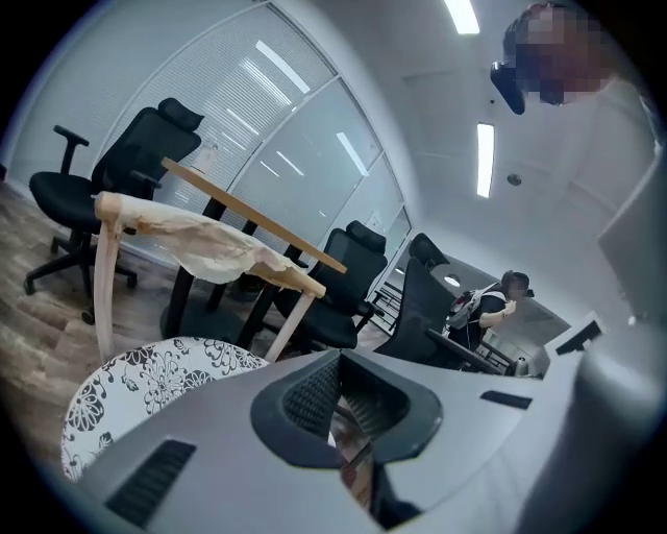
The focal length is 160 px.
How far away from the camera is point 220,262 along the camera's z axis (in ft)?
0.680

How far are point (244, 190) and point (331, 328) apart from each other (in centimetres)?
122.5

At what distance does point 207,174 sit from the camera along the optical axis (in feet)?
2.837

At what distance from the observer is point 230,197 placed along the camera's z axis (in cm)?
26.9

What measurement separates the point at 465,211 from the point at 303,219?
3462mm

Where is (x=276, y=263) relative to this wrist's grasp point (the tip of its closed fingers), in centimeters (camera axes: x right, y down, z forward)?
(-11.1, -6.4, 15.6)

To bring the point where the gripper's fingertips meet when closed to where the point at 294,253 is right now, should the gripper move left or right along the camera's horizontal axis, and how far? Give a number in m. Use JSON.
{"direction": "left", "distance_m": 0.205}

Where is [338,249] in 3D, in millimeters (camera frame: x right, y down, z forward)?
(22, -150, 1208)

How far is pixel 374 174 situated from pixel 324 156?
818 mm

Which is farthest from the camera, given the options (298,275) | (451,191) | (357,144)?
(451,191)

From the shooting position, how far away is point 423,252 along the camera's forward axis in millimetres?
900

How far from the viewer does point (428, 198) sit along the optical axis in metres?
3.114

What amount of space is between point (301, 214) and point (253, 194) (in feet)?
1.650

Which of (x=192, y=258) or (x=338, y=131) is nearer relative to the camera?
(x=192, y=258)

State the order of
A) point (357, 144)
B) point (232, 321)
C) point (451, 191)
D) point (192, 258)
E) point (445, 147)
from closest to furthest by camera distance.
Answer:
point (192, 258), point (232, 321), point (357, 144), point (445, 147), point (451, 191)

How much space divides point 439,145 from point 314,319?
3379 mm

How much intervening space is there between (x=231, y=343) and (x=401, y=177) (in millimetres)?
2949

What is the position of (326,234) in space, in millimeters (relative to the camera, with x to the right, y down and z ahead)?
(-101, -412, 1819)

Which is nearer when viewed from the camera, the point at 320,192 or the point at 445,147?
the point at 320,192

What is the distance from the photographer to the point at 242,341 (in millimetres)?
734

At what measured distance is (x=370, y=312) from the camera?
2.978 feet

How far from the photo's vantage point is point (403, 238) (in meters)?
3.213

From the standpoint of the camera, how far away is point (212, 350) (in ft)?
0.759

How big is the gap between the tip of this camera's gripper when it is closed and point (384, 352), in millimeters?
643

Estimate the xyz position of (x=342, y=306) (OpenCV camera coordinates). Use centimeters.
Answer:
(5.3, 28.0, 116.7)

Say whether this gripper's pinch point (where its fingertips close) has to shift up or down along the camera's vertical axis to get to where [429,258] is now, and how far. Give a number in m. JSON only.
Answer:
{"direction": "up", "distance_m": 0.123}

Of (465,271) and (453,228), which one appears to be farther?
(465,271)
